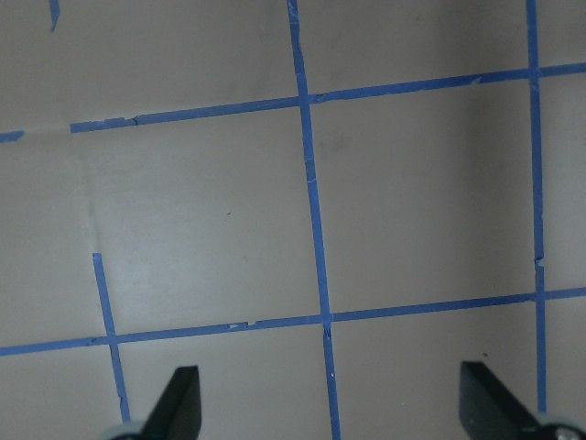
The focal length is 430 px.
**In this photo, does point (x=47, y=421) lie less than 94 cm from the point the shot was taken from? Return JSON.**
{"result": true}

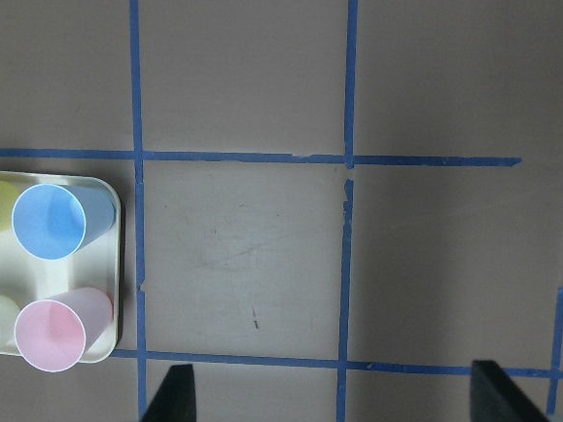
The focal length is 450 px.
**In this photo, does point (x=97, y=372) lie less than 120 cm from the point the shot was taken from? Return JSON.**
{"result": true}

